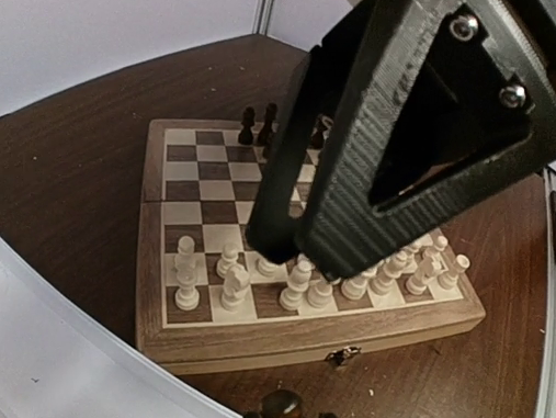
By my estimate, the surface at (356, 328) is 10.0 inches from the camera.
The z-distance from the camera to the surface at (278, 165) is 4.6 inches.
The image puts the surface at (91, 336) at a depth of 8.3 inches.
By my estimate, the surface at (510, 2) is 2.9 inches from the camera.
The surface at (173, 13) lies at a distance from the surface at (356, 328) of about 24.9 inches.
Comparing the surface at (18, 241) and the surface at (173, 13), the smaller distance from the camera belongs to the surface at (18, 241).
